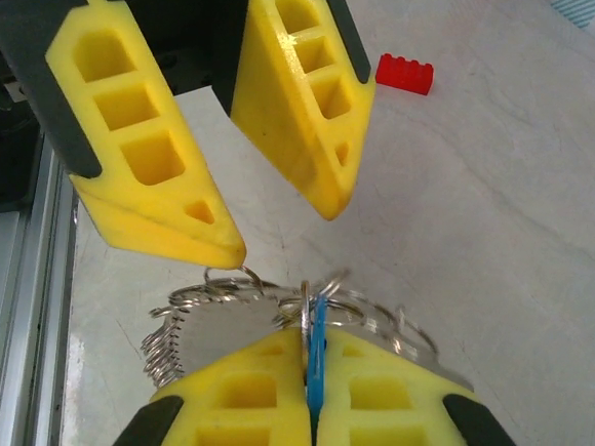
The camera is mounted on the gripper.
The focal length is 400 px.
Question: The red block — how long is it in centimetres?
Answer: ~6.3 cm

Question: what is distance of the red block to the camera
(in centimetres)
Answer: ~45.4 cm

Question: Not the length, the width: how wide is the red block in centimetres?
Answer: ~3.5 cm

